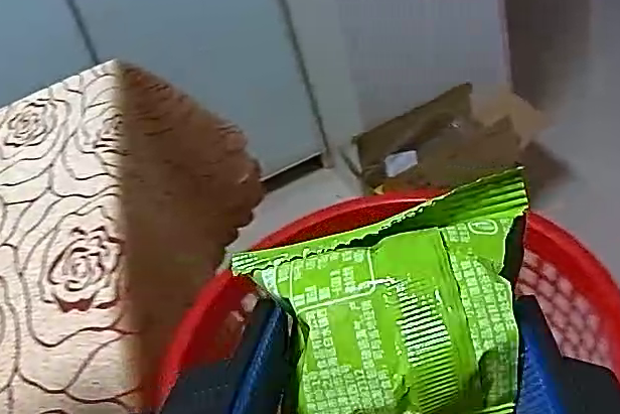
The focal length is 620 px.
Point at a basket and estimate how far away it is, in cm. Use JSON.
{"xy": [555, 269], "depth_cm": 28.4}
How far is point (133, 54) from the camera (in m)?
1.08
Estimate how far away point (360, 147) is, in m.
1.11
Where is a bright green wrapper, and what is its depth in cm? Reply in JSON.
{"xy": [404, 305], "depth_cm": 10.4}
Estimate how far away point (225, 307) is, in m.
0.29
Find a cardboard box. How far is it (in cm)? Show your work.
Location: (460, 137)
Edge pixels: (358, 170), (535, 108)
Size in pixels = √((535 − 358)² + (170 − 108)²) = 188 px
Real size ≈ 33.6 cm
Depth = focal length × real size / size in pixels = 620 × 33.6 / 188 = 110.8 cm
